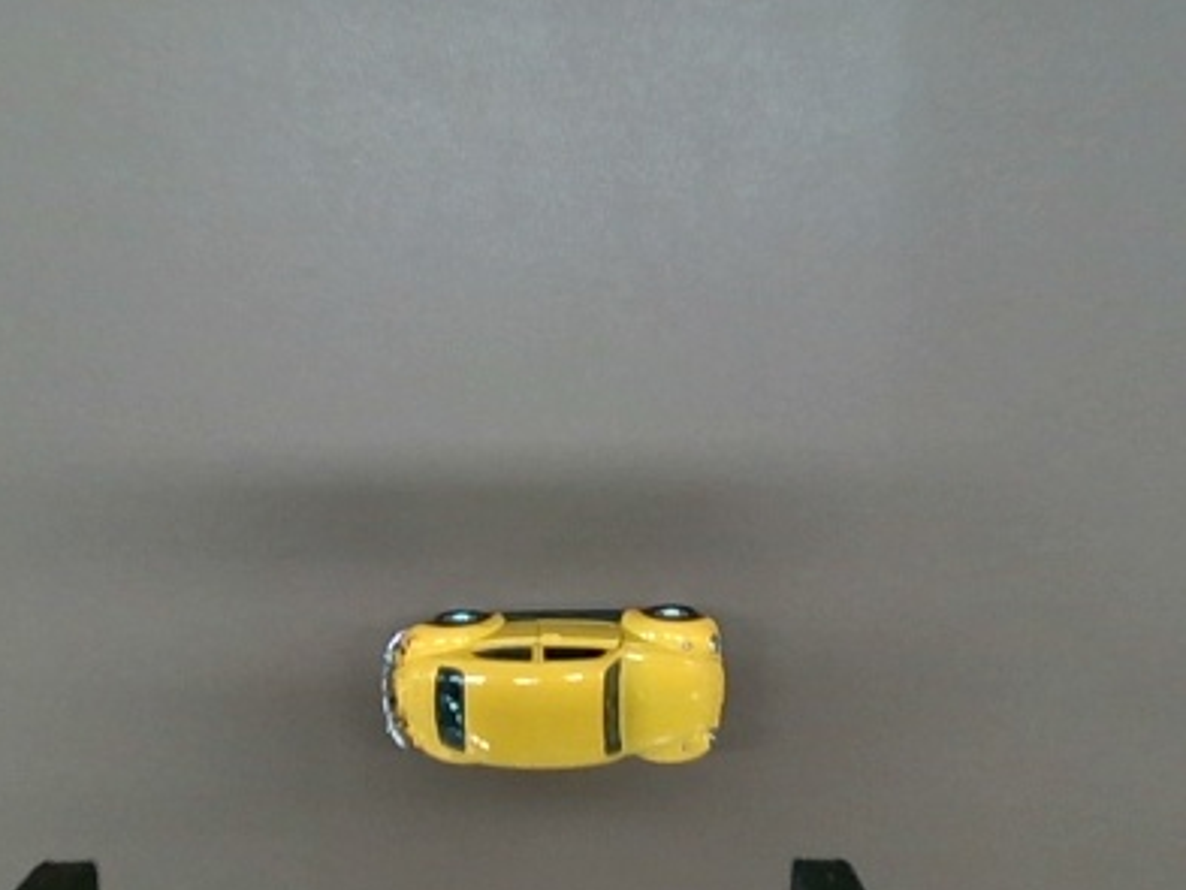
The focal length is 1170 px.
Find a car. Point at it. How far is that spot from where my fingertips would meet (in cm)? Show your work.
Where the fingertips would meet: at (449, 880), depth: about 16.4 cm
Car: at (547, 689), depth: about 35.5 cm
Forward = object depth - fingertip depth = 35.5 - 16.4 = 19.1 cm
Right of the fingertips: about 1.8 cm
Down from the fingertips: about 1.4 cm
Distance = sqrt(forward^2 + right^2 + down^2) = sqrt(19.1^2 + 1.8^2 + 1.4^2) = 19.2 cm
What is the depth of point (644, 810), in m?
0.393
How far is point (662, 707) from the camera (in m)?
0.364
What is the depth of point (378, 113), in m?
0.363
